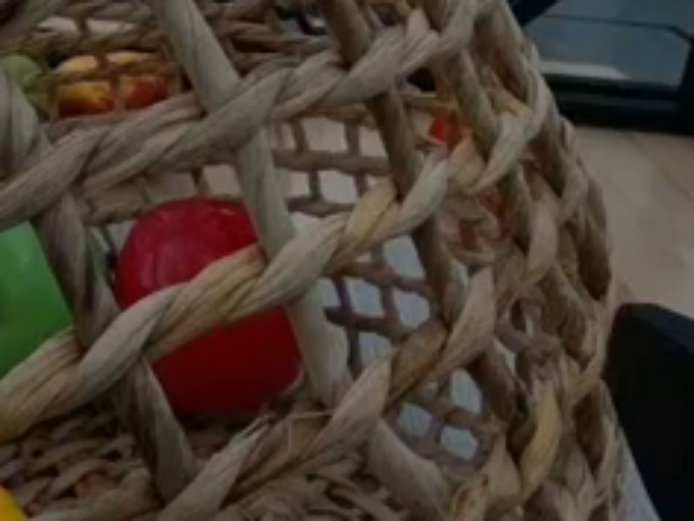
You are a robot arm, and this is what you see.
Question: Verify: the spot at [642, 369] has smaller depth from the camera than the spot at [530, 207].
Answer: yes

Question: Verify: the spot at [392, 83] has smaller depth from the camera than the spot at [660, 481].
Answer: no

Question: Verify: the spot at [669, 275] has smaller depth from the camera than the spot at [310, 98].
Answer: no

